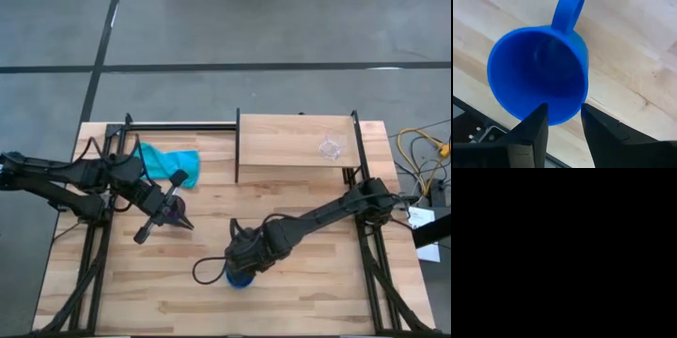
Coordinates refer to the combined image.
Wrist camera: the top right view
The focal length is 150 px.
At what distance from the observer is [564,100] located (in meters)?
0.165

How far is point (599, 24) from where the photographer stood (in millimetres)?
182

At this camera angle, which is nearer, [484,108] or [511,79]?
[511,79]

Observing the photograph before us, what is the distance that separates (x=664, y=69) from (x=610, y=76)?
0.202 feet

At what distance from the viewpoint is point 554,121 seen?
13.5 cm

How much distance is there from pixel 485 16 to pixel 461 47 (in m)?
0.071

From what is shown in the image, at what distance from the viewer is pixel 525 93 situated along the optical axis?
16.6 centimetres

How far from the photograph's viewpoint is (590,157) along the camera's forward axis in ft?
0.891

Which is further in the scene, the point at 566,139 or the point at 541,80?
the point at 566,139

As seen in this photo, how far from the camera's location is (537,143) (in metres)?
0.062

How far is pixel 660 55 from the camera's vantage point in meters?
0.185

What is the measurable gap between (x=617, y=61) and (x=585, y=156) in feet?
0.584

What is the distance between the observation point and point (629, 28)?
0.586ft

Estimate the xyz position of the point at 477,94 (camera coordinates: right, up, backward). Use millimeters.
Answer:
(-154, -19, -258)

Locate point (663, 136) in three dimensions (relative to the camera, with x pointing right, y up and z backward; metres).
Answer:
(0.140, -0.075, -0.227)

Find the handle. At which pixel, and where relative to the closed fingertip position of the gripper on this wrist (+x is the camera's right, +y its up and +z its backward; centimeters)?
(566, 14), offset (-0.1, 7.0, -0.3)

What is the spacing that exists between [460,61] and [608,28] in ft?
0.756

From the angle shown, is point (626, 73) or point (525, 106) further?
point (626, 73)
